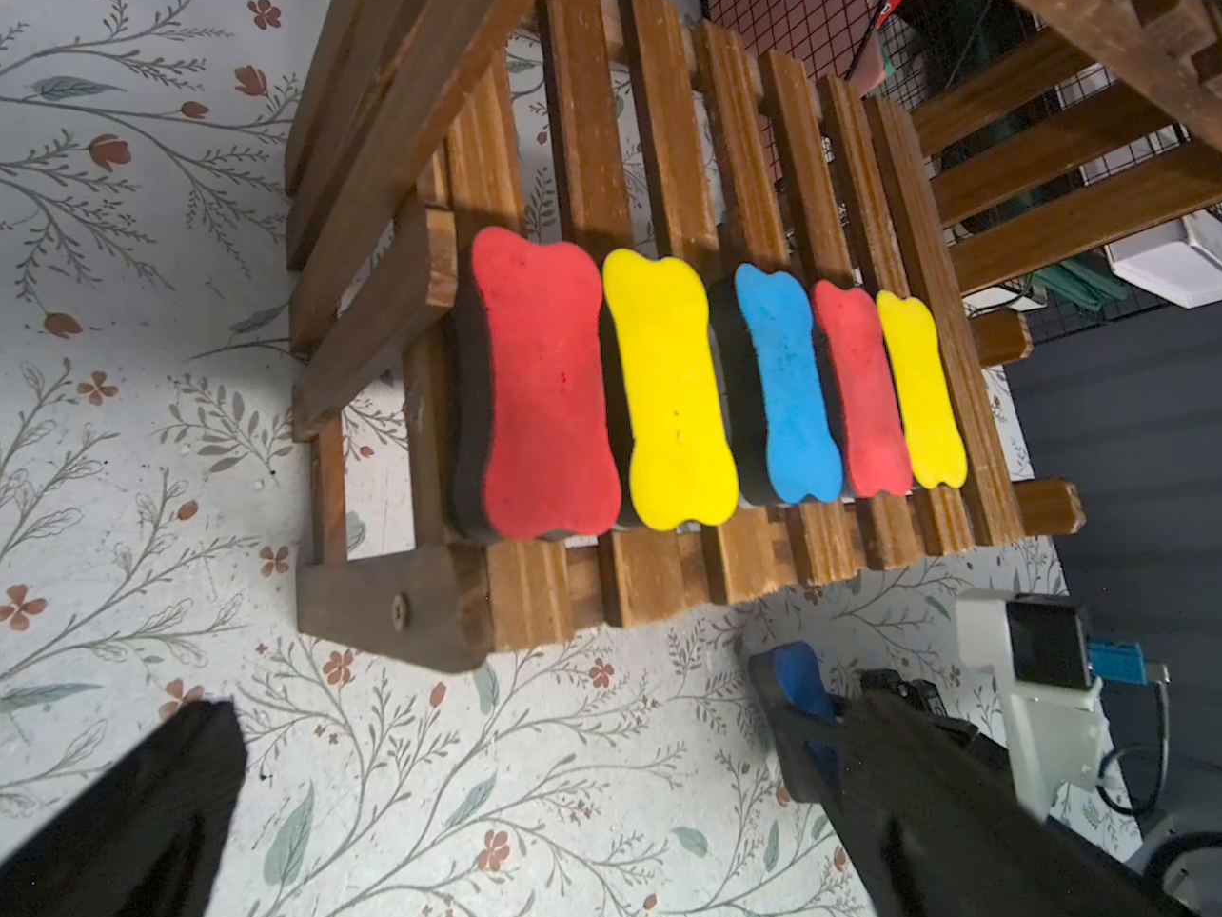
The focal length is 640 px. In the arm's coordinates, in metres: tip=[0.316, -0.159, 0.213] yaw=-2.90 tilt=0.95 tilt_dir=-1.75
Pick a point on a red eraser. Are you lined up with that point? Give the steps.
Red eraser: at (877, 460)
Spot straight below the gripper: (284, 671)
Gap right in the image ≈ 0.146 m
Gap up in the image ≈ 0.062 m
Image right, in the arm's axes = (cos(yaw), sin(yaw)) = (cos(-2.90), sin(-2.90)) = (-0.971, -0.239)
Image up, in the arm's axes = (-sin(yaw), cos(yaw)) = (0.239, -0.971)
Move = gap right × image right + gap up × image up = 0.146 × (-0.971, -0.239) + 0.062 × (0.239, -0.971) = (-0.127, -0.095) m
Target = tip + move = (0.316, -0.159) + (-0.127, -0.095) = (0.189, -0.254) m
Distance to move = √((-0.127)² + (-0.095)²) = 0.159 m
Lined up (within 0.02 m)? 0.159 ≥ 0.02, so no
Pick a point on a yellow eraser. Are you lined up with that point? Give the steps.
Yellow eraser: at (680, 472)
Spot straight below the gripper: (284, 671)
Gap right in the image ≈ 0.061 m
Gap up in the image ≈ 0.049 m
Image right, in the arm's axes = (cos(yaw), sin(yaw)) = (cos(-2.90), sin(-2.90)) = (-0.971, -0.239)
Image up, in the arm's axes = (-sin(yaw), cos(yaw)) = (0.239, -0.971)
Move = gap right × image right + gap up × image up = 0.061 × (-0.971, -0.239) + 0.049 × (0.239, -0.971) = (-0.048, -0.062) m
Target = tip + move = (0.316, -0.159) + (-0.048, -0.062) = (0.268, -0.221) m
Distance to move = √((-0.048)² + (-0.062)²) = 0.078 m
Lined up (within 0.02 m)? 0.078 ≥ 0.02, so no
